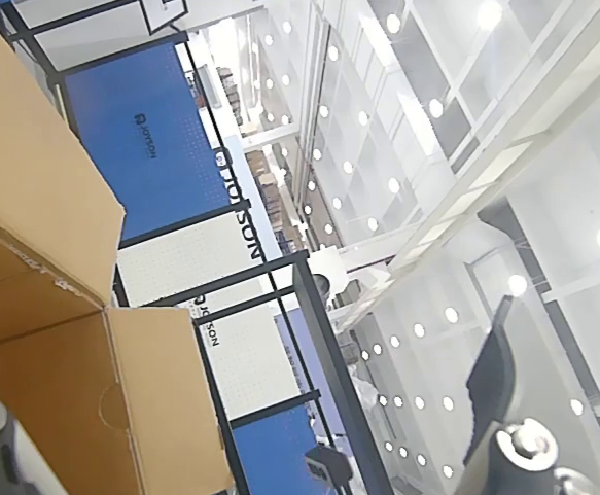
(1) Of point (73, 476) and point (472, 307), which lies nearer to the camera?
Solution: Point (73, 476)
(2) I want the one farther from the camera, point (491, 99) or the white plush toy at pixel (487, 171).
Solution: I don't see any white plush toy in this image.
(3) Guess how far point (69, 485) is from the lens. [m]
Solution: 0.47 m
